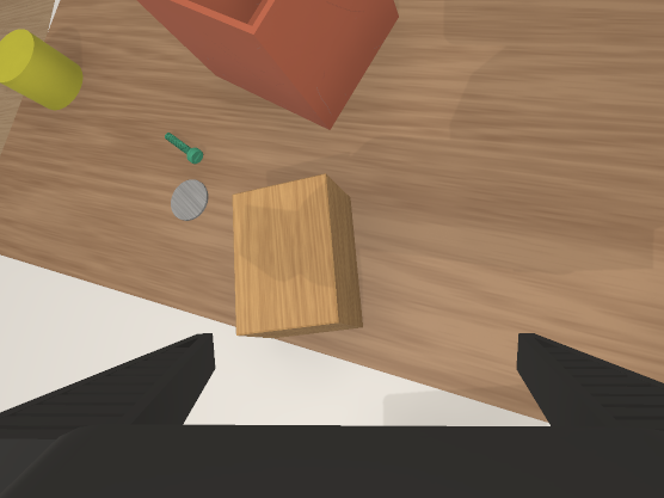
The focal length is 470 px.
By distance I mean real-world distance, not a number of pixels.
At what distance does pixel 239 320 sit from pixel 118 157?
0.17m

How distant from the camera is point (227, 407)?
0.825 ft

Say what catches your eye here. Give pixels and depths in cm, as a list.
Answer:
- bin [291,32]: 20.3 cm
- cylinder [36,69]: 31.6 cm
- block [295,259]: 21.3 cm
- bolt [190,153]: 28.4 cm
- coin [189,200]: 28.7 cm

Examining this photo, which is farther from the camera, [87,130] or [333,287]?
[87,130]

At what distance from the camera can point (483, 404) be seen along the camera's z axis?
8.19 inches

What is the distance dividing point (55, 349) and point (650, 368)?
1.062 ft

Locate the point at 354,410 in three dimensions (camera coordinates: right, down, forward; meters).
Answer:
(0.011, 0.078, 0.228)

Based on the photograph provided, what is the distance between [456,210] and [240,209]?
10.6cm

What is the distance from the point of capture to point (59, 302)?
30.9cm

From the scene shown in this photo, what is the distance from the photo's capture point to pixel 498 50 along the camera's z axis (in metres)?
0.24

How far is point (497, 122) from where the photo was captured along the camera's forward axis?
232mm

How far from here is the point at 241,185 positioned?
0.912ft

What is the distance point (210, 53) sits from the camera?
0.26m

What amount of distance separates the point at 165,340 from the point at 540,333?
0.658 feet

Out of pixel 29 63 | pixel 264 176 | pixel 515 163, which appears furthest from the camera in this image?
pixel 29 63

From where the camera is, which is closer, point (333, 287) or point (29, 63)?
point (333, 287)

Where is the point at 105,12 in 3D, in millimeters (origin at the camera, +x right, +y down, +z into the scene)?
(-168, -176, 354)

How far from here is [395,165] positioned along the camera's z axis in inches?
9.70
